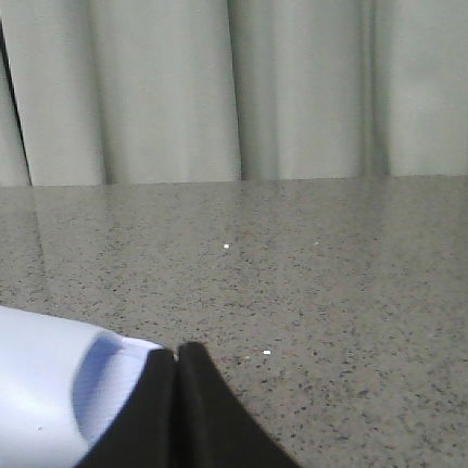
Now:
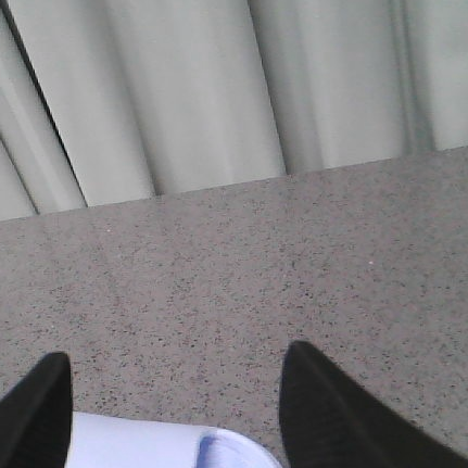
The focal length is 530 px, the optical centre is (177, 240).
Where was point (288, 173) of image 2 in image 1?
[243, 179]
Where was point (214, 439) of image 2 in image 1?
[118, 348]
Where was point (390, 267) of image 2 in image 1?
[335, 248]
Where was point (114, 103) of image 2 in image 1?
[79, 78]
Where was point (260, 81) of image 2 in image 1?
[228, 80]
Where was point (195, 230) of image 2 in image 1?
[140, 210]
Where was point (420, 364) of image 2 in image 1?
[357, 319]
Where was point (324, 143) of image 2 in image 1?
[282, 154]
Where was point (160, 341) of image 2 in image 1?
[78, 285]
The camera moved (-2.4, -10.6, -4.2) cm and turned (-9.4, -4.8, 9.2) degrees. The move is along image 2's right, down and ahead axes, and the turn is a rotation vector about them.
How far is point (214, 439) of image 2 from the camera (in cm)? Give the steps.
Match in image 1: (118, 348)
Lens distortion: small
Without the rotation = (118, 348) rotated by (9.4, 4.8, -9.2) degrees = (174, 264)
Shift in y = 264 − 439 = -175 px
Pixels from centre = 264 − 240 = 24 px
Depth = (focal length × move down − pixels from centre × move ahead) ÷ shift = (530 × (-10.6) − 24 × (-4.2)) ÷ (-175) = (-5618 − (-100.8)) ÷ (-175) = -5517.2 ÷ (-175) = 31.5 cm
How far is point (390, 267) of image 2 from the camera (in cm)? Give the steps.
Match in image 1: (335, 248)
Lens distortion: small
Without the rotation = (335, 248) rotated by (9.4, 4.8, -9.2) degrees = (380, 129)
Shift in y = 129 − 267 = -138 px
Pixels from centre = 129 − 240 = -111 px
Depth = (focal length × move down − pixels from centre × move ahead) ÷ shift = (530 × (-10.6) − (-111) × (-4.2)) ÷ (-138) = (-5618 − 466.2) ÷ (-138) = -6084.2 ÷ (-138) = 44.1 cm
